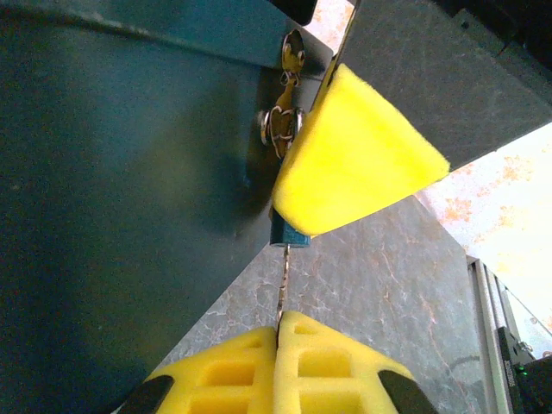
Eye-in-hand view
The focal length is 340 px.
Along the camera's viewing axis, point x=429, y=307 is 15 inches out.
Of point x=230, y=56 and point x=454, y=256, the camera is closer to point x=230, y=56.
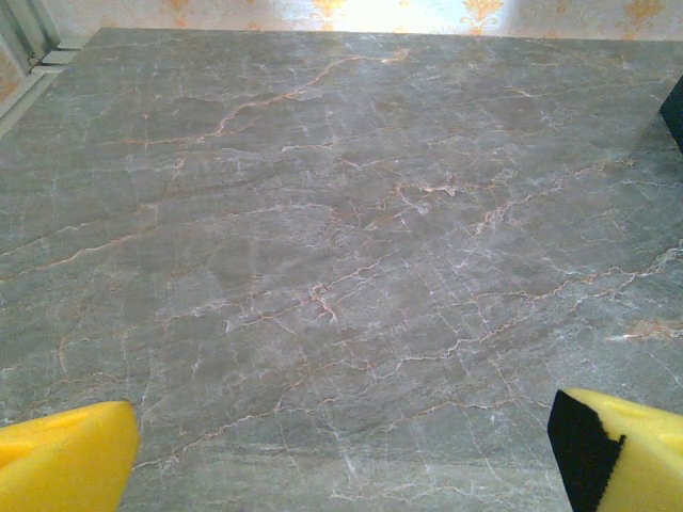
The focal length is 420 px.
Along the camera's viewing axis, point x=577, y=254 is 9 inches out.
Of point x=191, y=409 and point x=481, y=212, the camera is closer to point x=191, y=409.
